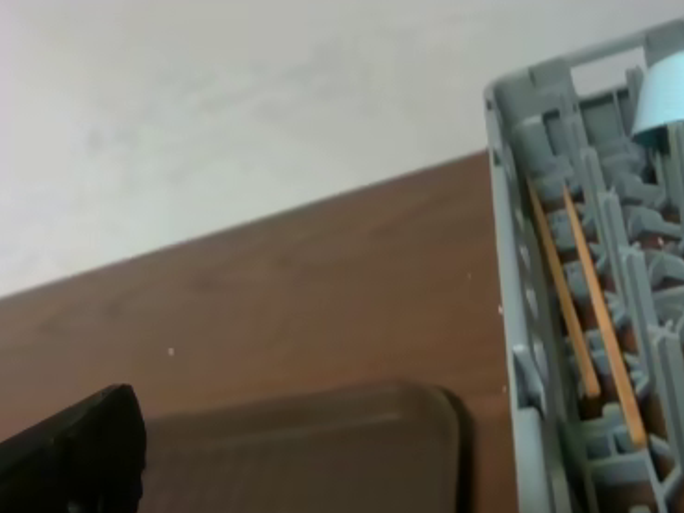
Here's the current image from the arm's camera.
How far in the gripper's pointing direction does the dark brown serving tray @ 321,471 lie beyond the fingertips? Roughly 18 centimetres ahead of the tips.
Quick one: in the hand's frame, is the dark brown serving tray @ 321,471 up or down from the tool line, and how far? Shift 21 centimetres down.
